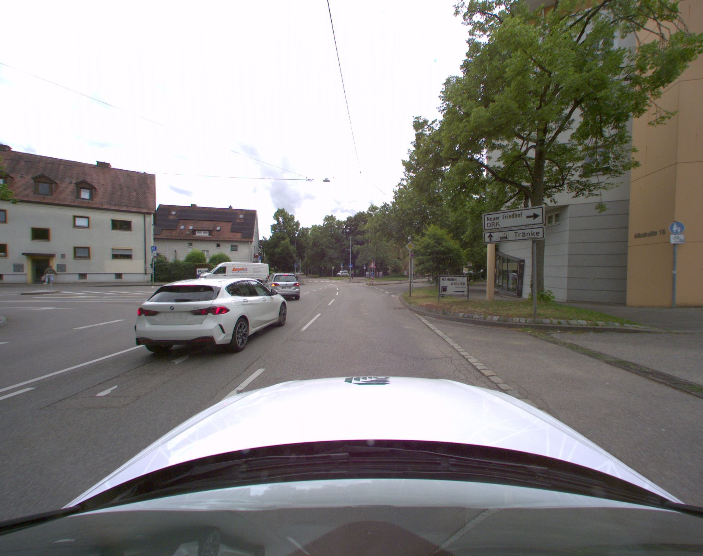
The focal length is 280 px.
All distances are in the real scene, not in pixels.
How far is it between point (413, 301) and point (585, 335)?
722 centimetres

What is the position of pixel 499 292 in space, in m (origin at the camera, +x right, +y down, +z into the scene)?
(13.09, 1.22, 23.72)

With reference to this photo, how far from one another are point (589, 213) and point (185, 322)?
17.1m

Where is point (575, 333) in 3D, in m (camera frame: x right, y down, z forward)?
(5.09, 1.24, 6.06)

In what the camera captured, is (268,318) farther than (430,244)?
No

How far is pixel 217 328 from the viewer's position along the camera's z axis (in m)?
4.93

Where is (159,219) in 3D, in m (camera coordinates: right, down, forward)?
(-29.19, -8.77, 43.27)

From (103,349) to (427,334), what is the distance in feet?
23.3

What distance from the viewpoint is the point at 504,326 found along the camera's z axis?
7121mm

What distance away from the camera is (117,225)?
33.9 meters

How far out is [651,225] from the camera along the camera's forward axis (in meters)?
9.97

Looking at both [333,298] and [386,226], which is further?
[386,226]

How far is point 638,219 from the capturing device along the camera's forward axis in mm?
10607

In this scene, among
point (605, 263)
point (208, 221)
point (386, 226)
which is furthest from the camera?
point (208, 221)

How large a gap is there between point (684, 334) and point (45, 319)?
18078 millimetres

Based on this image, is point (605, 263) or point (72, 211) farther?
point (72, 211)

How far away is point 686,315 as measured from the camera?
7322mm

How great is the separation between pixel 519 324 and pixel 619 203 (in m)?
11.1

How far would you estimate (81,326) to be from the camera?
8.79 metres

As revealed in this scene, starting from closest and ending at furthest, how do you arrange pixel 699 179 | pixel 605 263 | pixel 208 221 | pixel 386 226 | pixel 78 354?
pixel 78 354
pixel 699 179
pixel 605 263
pixel 386 226
pixel 208 221

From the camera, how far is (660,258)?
9.56 m

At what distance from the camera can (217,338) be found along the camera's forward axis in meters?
4.89

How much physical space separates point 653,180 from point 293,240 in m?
46.8
